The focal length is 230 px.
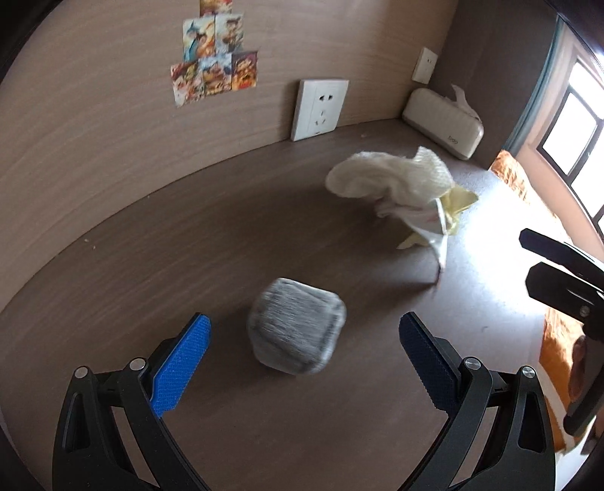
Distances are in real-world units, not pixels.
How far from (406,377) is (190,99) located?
0.28 meters

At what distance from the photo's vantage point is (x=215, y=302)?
0.15m

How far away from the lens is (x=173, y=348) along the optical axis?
78mm

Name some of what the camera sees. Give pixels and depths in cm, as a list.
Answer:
- grey crumpled wad (297, 325): 10.9 cm
- brown table (264, 234): 18.5 cm

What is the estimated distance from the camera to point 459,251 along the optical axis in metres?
0.21

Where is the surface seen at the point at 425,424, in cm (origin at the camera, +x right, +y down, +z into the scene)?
(8.8, 12.3, 11.4)

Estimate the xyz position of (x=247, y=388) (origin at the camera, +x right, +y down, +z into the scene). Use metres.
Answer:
(-0.033, 0.081, 0.120)

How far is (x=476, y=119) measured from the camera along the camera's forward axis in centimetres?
29.8

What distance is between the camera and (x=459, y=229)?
23.6 centimetres

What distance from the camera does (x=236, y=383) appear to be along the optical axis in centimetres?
12.1

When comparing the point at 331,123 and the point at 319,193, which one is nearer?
the point at 319,193

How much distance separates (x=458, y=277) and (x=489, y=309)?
0.175 ft

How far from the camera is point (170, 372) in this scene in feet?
0.23

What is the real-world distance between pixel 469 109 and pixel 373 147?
0.838 feet

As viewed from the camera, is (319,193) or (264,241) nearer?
(264,241)

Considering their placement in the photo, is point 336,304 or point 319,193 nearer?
point 336,304

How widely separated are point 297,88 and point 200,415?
312 mm

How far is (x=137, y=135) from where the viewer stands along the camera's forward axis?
0.461ft
